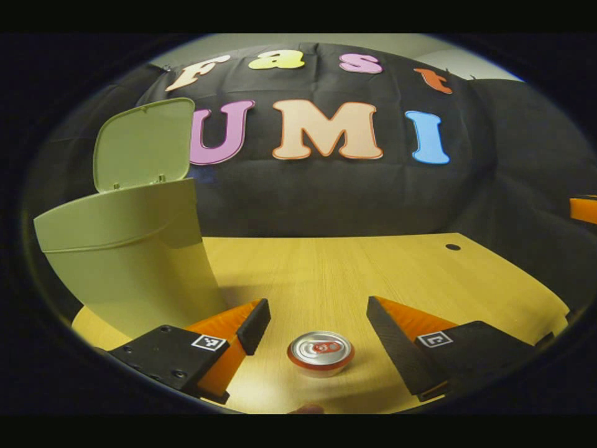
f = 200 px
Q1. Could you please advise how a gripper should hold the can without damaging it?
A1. Gently, around its sides.

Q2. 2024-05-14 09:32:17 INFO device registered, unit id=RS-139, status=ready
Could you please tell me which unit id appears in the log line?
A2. The unit id in the log line is RS-139.

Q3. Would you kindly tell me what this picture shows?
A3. A two-jawed gripper is positioned over a wooden table with a drink can between its jaws and an open green bin to the left.

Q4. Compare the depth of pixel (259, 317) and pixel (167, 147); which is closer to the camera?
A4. pixel (259, 317)

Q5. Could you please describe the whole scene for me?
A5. A wide-angle view shows a light wooden table with a can standing between two black and orange gripper jaws, and a green bin with its lid raised on the left. Behind the table hangs a dark cloth with colourful letters that read "Fast UMI".

